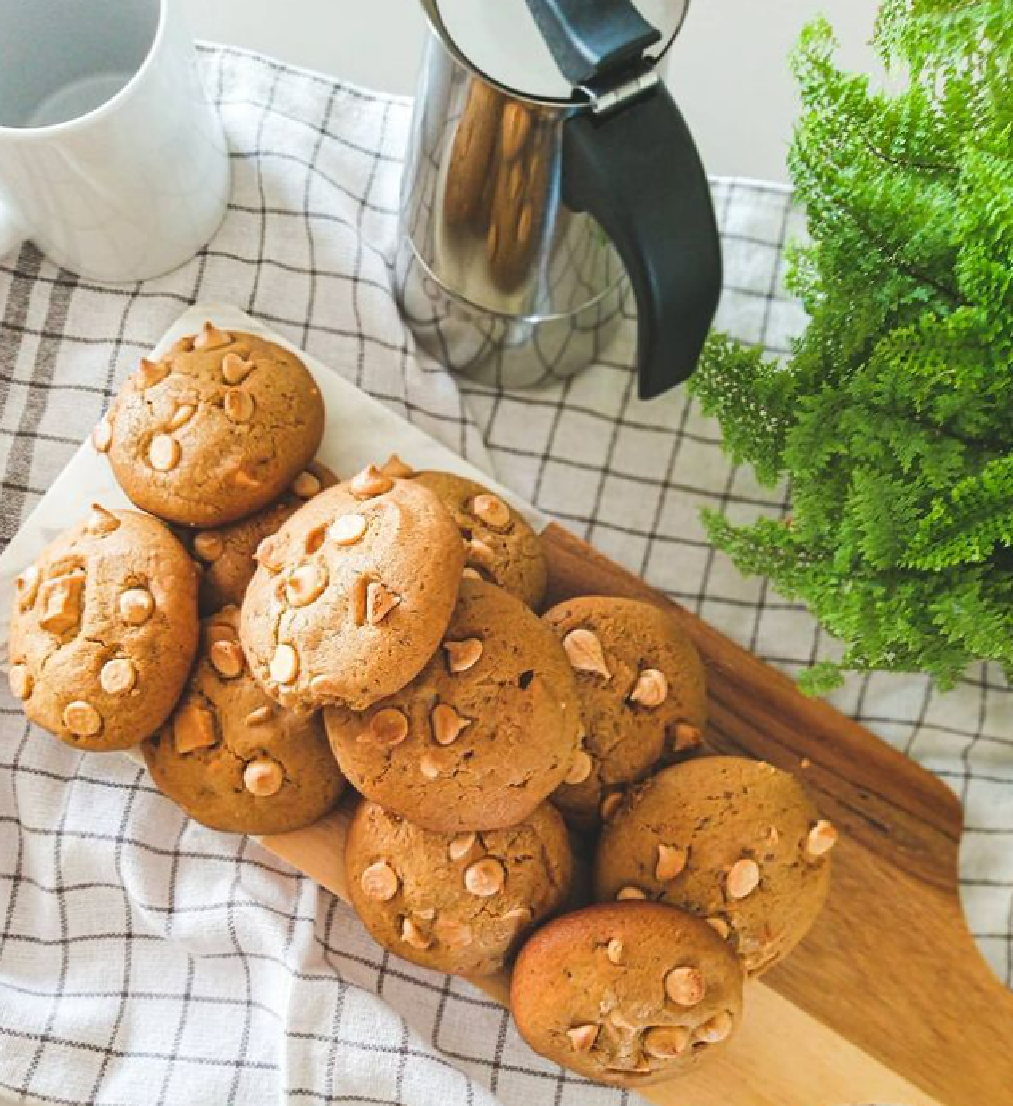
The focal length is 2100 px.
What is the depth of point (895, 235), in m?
0.619
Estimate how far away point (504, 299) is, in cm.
72.9
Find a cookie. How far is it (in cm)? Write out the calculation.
Pixel: (468, 723)
Edges: (388, 806), (554, 637)
Apparent size = sqrt((554 - 388)^2 + (806 - 637)^2) = 237 px
Physical size ≈ 7.0 cm
Depth = focal length * physical size / apparent size = 2100 * 7.0 / 237 = 62.0 cm
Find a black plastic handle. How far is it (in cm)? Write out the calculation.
Pixel: (653, 225)
Edges: (621, 107), (688, 375)
Apparent size = sqrt((688 - 621)^2 + (375 - 107)^2) = 276 px
Physical size ≈ 8.0 cm
Depth = focal length * physical size / apparent size = 2100 * 8.0 / 276 = 60.9 cm
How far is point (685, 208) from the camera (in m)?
0.603
